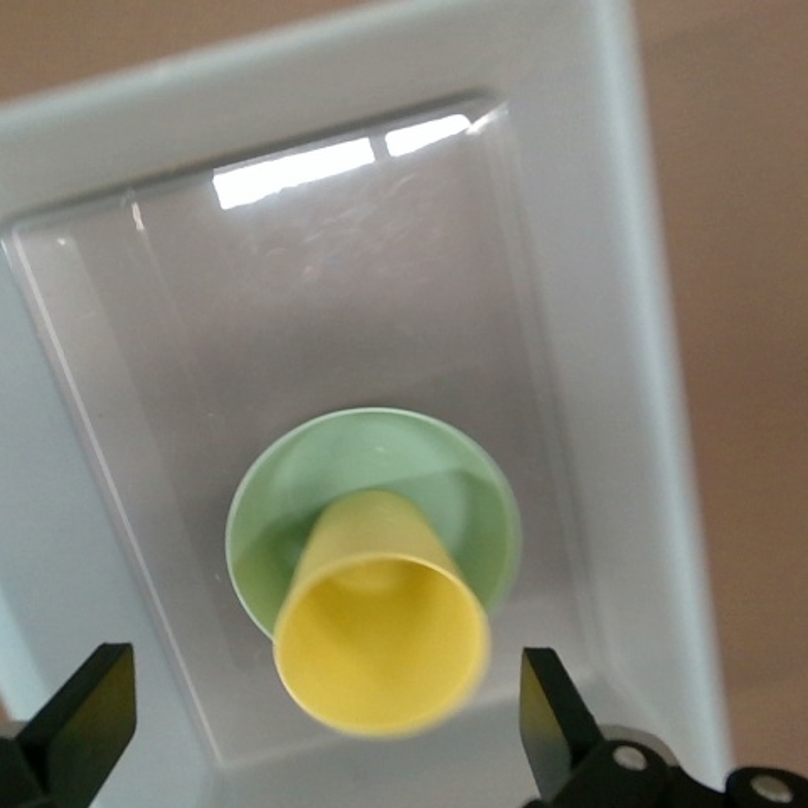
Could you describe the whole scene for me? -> Looking down into a pale bin with a shiny bottom, you can see a yellow cup standing in a light green bowl-like dish. Bright light reflects off the far end of the bin's bottom, and a brown surface shows outside it. Two dark gripper fingers reach in from the lower corners.
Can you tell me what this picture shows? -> A yellow cup stands in a round, light green dish inside a pale grey bin, with black gripper fingers at the bottom edge.
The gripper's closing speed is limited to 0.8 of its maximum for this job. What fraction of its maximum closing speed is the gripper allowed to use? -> It may use up to 0.8 of its maximum closing speed.
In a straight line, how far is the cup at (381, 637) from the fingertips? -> 11.9 cm
